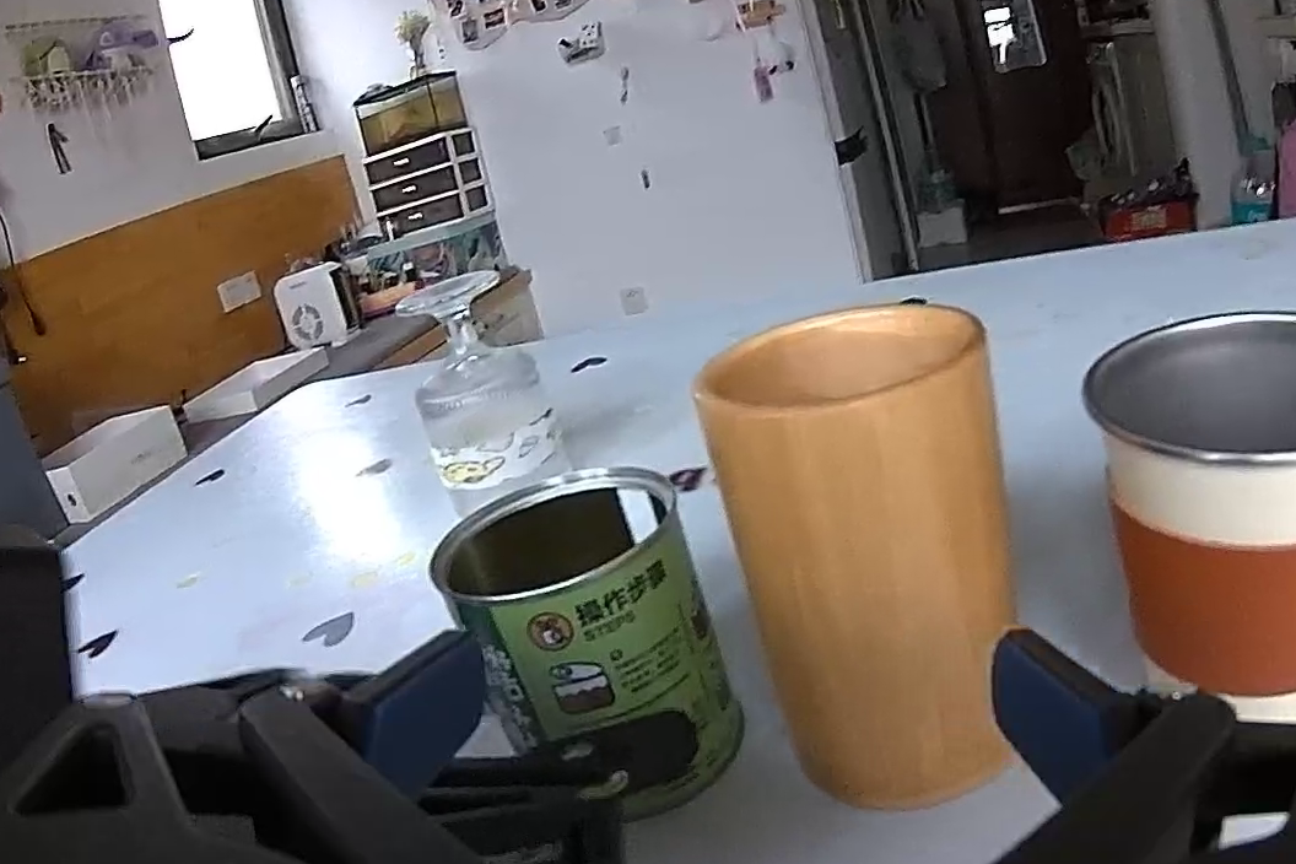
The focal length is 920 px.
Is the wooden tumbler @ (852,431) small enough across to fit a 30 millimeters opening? No.
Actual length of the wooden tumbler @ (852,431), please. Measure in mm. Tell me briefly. around 129 millimeters
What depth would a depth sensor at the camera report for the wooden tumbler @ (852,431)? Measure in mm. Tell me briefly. About 180 millimeters from the camera.
